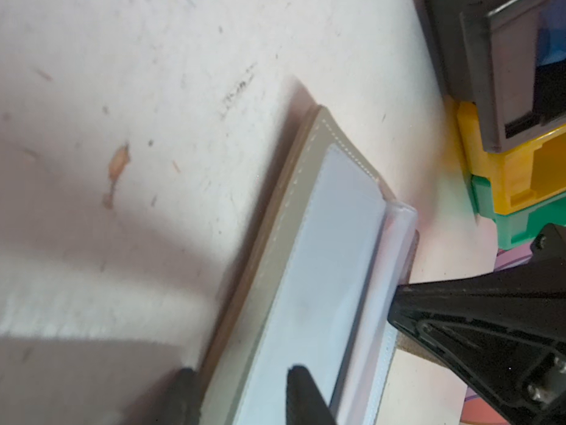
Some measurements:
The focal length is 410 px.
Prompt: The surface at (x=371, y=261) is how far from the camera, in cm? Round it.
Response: ~18 centimetres

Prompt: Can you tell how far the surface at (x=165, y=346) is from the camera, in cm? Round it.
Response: ~9 centimetres

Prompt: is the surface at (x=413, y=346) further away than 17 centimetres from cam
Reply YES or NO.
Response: YES

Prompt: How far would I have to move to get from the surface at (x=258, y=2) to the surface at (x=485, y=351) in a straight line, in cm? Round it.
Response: ~20 centimetres

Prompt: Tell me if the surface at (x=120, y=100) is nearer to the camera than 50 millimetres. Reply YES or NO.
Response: NO

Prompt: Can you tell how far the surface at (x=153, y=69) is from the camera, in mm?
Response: ~68 millimetres

